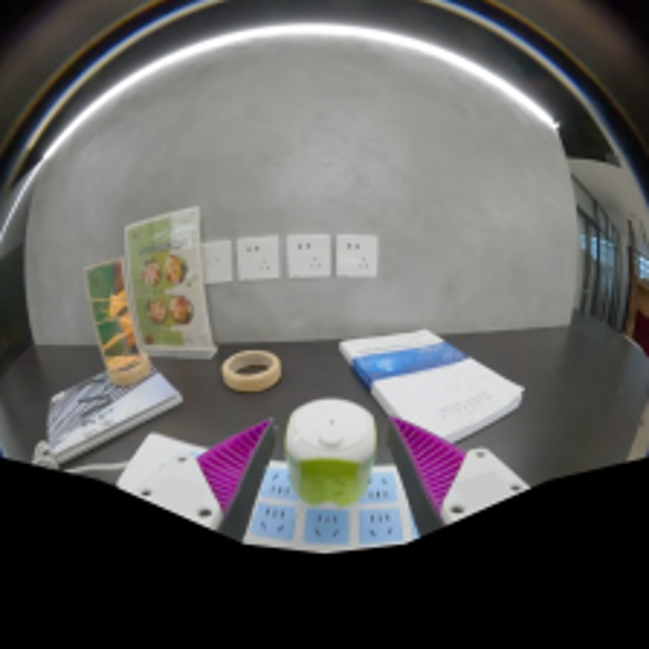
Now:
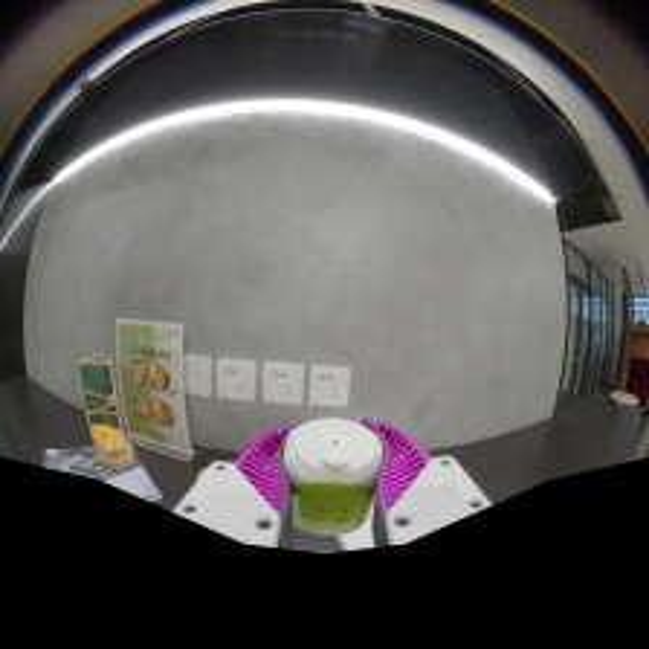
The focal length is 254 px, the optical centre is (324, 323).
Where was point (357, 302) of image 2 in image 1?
[378, 174]
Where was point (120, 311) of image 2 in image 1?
[128, 219]
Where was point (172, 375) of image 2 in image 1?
[189, 263]
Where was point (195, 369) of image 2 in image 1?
[213, 254]
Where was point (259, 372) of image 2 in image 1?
[282, 246]
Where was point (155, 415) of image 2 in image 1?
[171, 315]
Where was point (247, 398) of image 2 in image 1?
[271, 276]
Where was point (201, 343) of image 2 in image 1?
[218, 227]
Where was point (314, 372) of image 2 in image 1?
[340, 241]
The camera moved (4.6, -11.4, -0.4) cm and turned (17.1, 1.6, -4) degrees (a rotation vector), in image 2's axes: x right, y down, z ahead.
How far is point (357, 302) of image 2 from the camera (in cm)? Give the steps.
In image 1: (378, 174)
Lens distortion: too large to triangulate
Depth ≈ 54.7 cm
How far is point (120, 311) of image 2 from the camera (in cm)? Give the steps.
In image 1: (128, 219)
Lens distortion: too large to triangulate
Depth ≈ 48.3 cm
